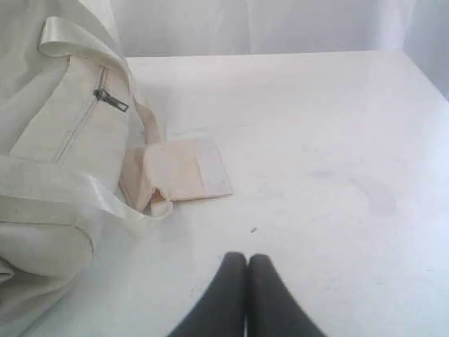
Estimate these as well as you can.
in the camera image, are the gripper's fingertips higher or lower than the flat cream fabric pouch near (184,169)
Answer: lower
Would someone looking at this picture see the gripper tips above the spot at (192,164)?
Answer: no
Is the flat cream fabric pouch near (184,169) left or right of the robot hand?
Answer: left
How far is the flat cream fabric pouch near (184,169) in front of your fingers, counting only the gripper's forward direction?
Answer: ~0.299m
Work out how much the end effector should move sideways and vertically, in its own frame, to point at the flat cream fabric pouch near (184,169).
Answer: 0.063m to the left, 0.065m down
